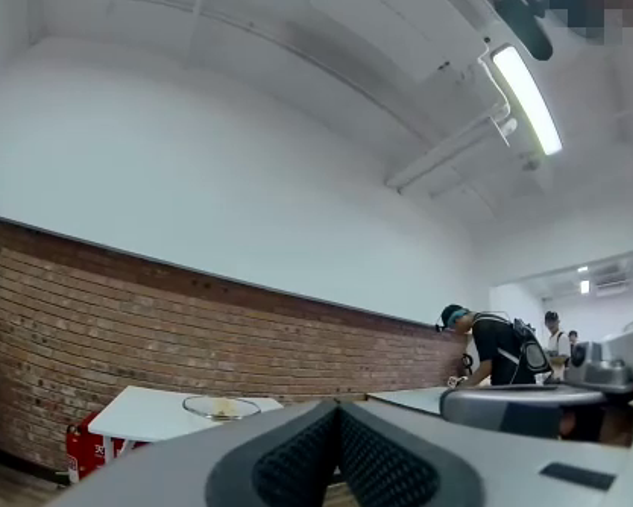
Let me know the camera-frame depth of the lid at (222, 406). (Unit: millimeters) 829
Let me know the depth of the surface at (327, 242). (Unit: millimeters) 1768
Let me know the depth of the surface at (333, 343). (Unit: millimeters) 1666
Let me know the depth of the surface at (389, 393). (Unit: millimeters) 1683
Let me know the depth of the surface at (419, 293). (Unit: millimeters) 2158
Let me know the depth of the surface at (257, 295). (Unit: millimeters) 1512
